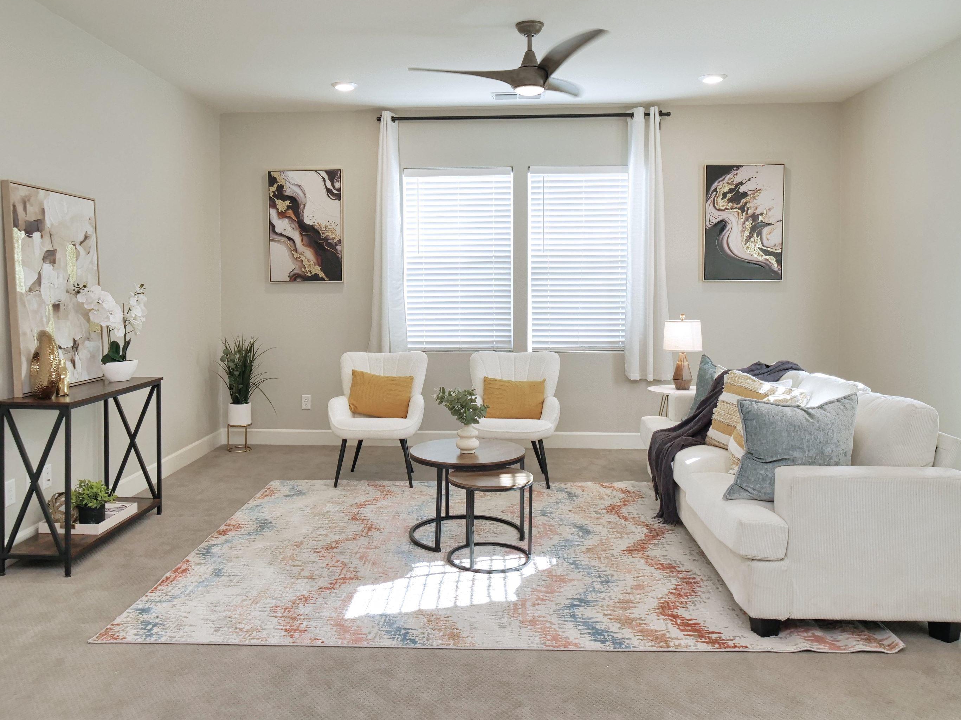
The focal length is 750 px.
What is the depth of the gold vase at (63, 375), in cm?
370.7
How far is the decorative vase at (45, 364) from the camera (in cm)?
348.5
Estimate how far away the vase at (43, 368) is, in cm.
348.5
